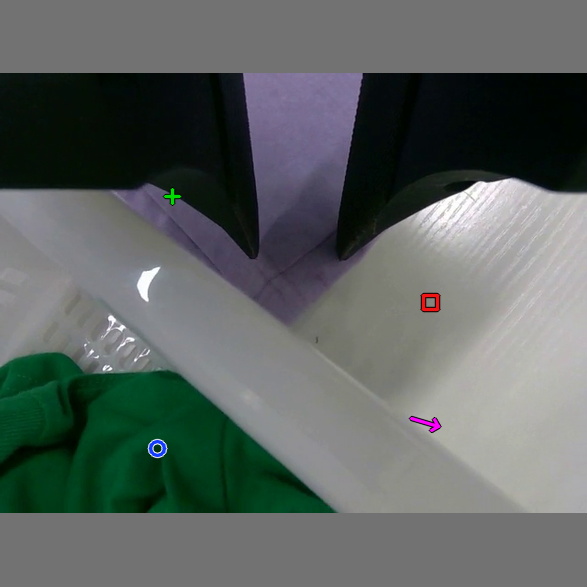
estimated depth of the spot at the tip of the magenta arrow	13.8 cm
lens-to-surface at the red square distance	14.5 cm
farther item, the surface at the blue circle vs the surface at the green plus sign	The surface at the green plus sign
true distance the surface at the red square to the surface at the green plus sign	12.6 cm
